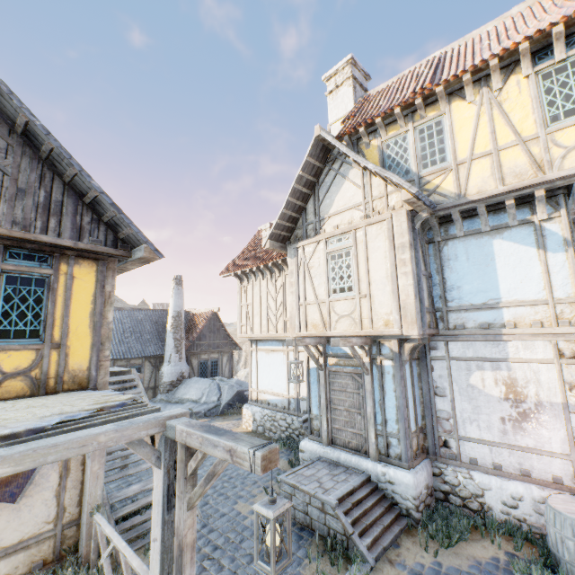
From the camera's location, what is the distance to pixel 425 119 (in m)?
7.40

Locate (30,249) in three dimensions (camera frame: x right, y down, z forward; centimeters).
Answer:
(-485, -72, 544)

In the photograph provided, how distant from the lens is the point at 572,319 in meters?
5.72

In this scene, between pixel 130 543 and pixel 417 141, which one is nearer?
pixel 130 543

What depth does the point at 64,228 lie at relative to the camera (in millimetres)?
5648

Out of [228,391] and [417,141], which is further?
[228,391]

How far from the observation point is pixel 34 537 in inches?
197

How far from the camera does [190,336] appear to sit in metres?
19.5

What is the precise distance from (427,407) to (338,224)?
5460 millimetres

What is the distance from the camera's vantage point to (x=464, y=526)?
578cm

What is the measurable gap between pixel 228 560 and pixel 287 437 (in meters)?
5.76

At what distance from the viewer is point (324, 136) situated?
818cm

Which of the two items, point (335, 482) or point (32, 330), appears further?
point (335, 482)

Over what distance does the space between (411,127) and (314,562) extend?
32.6ft

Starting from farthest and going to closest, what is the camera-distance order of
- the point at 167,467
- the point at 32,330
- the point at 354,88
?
the point at 354,88
the point at 32,330
the point at 167,467

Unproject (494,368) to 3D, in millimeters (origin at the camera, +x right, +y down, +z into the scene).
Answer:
(4634, 1820, 6434)

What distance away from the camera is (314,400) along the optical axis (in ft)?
28.1

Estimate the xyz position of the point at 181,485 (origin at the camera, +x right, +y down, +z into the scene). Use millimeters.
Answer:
(-1285, 2390, 3469)

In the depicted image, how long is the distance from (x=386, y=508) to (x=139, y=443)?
18.2 ft

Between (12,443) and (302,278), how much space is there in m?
7.19

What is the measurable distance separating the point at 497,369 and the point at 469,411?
3.84ft

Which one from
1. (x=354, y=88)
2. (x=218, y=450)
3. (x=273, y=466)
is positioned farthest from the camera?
(x=354, y=88)

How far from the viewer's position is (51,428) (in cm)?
352
